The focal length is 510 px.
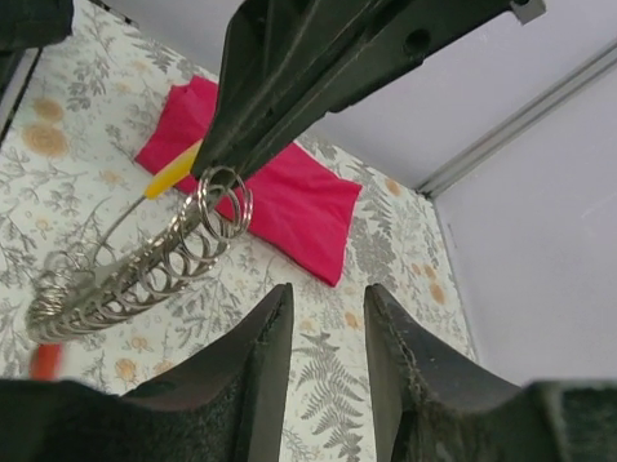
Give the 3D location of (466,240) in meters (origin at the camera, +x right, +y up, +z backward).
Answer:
(0.300, -0.018, -0.944)

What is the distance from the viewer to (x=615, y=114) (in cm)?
78.4

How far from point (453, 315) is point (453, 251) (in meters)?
0.159

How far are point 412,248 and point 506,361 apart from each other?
23.6cm

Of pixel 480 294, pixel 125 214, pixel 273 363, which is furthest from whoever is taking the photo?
pixel 480 294

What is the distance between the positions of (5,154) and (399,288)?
0.531 metres

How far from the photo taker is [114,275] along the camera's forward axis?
15.1 centimetres

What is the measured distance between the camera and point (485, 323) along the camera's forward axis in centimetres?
84.8

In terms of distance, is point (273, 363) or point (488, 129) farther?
point (488, 129)

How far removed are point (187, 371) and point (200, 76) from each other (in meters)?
0.685

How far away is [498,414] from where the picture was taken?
4.0 cm

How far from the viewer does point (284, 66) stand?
156mm

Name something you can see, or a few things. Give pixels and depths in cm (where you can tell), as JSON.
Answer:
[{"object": "red cap", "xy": [44, 359], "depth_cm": 38.3}, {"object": "yellow key cap", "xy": [173, 170], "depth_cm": 22.7}, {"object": "keyring", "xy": [160, 258]}]

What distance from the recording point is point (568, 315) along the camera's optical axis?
73.7 cm

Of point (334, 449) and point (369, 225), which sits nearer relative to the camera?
point (334, 449)

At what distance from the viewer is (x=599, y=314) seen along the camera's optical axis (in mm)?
701

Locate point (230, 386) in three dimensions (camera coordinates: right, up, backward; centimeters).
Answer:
(-1.2, -2.3, -7.6)

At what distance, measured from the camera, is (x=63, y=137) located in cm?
50.6
